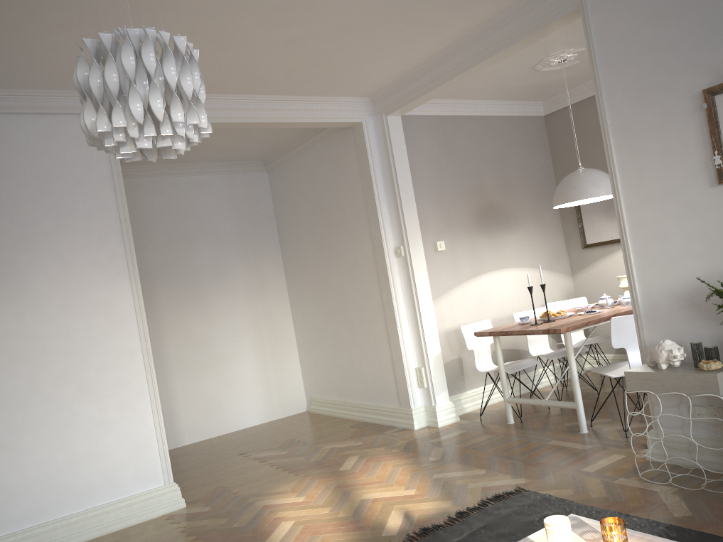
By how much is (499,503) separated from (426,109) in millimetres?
3569

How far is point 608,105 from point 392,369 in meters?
2.84

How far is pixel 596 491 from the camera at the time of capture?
324cm

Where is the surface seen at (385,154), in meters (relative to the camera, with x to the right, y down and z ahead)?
(0.20, -0.98, 5.34)

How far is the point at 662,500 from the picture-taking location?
2.99 m

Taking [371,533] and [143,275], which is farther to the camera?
[143,275]

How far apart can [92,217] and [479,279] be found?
334cm

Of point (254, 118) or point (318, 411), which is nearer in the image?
point (254, 118)

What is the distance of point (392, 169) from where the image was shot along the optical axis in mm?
5274

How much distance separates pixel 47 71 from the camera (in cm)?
368

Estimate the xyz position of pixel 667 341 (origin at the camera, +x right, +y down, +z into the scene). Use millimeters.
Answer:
(1542, 355, 3172)

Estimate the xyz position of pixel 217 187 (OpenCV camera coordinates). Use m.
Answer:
(-1.51, -0.88, 6.66)

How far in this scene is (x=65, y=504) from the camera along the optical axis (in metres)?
3.82

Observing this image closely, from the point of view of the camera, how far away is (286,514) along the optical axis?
3680 millimetres

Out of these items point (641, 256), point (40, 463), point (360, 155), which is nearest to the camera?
point (641, 256)

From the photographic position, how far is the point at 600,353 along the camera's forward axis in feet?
20.7

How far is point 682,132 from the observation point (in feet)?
10.5

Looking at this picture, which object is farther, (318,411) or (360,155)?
(318,411)

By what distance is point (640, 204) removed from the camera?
11.3ft

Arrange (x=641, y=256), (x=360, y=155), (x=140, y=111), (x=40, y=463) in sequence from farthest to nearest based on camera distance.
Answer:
1. (x=360, y=155)
2. (x=40, y=463)
3. (x=641, y=256)
4. (x=140, y=111)

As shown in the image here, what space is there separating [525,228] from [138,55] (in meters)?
5.02

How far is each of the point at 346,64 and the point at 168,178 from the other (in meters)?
2.76

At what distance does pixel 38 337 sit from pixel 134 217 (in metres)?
2.51
